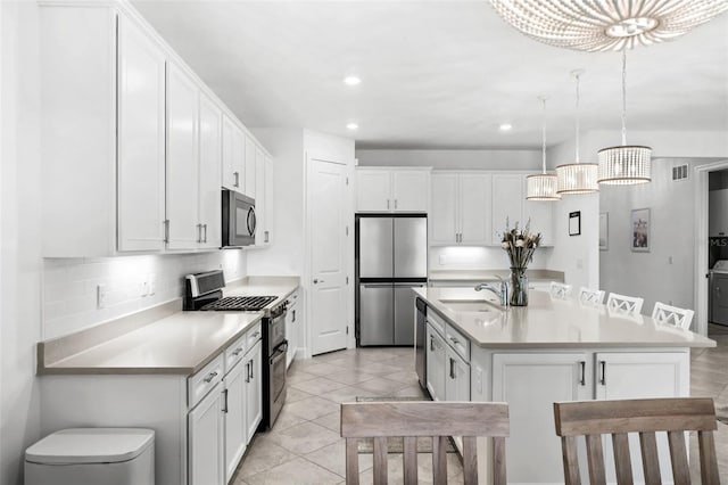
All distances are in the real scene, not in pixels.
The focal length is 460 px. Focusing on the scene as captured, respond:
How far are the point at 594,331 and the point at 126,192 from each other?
2358 mm

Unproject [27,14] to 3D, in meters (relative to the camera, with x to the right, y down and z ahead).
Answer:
(-1.29, -0.88, 1.77)

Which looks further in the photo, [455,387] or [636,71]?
[636,71]

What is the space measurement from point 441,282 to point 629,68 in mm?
3308

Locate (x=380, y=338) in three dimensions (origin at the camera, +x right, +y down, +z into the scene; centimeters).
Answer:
(21, 122, 585)

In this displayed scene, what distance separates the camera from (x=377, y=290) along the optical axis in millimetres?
5840

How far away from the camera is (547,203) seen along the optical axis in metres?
6.36

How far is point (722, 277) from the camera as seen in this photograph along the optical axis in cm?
718

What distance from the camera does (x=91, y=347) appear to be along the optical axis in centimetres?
214

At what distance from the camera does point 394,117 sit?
486cm

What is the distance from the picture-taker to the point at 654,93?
406 cm

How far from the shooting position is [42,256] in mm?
1857

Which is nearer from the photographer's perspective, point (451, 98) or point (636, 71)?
point (636, 71)

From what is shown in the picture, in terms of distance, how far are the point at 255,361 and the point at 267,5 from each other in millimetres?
2122

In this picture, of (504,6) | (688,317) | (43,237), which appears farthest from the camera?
(688,317)

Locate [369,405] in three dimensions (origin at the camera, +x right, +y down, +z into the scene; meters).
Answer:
(0.01, 0.41, 1.15)

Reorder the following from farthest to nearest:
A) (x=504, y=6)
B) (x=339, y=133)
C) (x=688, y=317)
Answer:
(x=339, y=133) → (x=688, y=317) → (x=504, y=6)

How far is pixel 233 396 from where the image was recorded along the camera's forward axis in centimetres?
247

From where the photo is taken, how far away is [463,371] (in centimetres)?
260

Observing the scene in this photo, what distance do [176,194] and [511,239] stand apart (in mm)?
2256

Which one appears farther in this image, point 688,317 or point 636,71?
point 636,71

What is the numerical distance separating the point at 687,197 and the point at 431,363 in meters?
5.54

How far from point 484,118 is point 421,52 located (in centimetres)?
198
